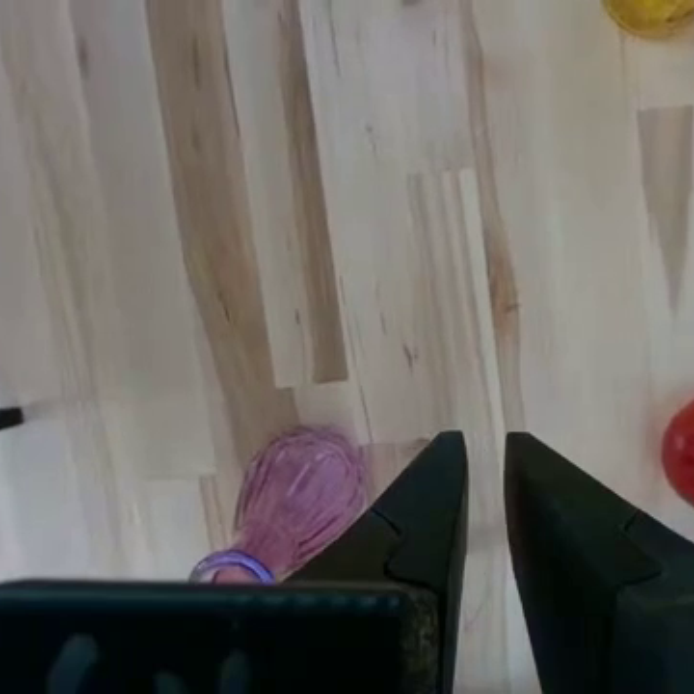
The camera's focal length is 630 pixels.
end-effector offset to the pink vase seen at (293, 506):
Left by 9.3 cm, then down by 15.5 cm, then forward by 21.7 cm.
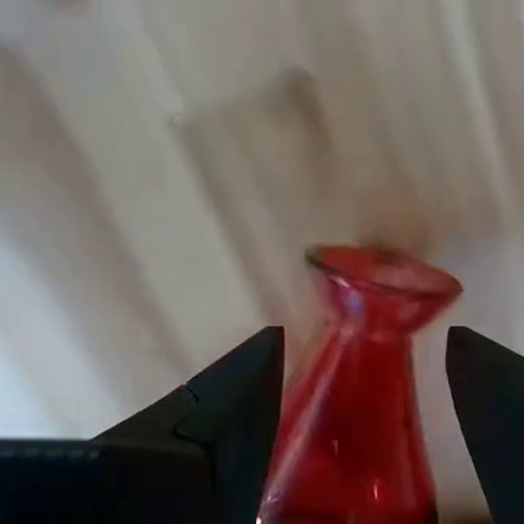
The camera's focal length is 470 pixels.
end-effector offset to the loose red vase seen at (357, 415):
Left by 0.3 cm, then down by 1.9 cm, then forward by 0.1 cm.
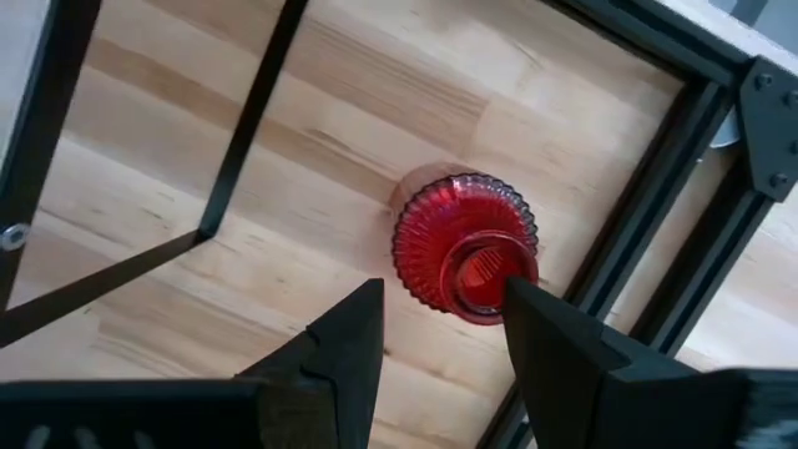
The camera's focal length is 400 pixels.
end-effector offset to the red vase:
Right by 0.7 cm, then up by 0.7 cm, then forward by 1.8 cm.
